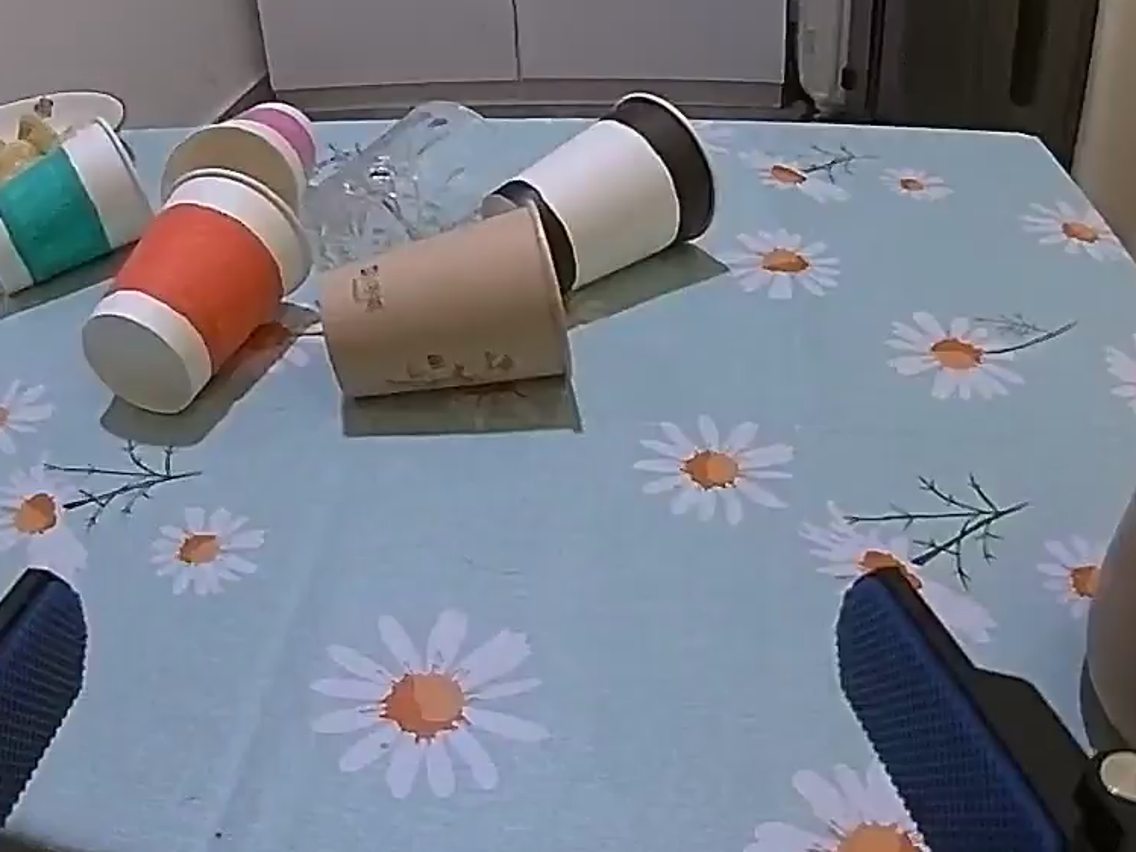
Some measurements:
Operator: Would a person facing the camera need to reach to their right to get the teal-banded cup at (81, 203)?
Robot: yes
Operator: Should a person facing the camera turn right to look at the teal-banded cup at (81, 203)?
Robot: yes
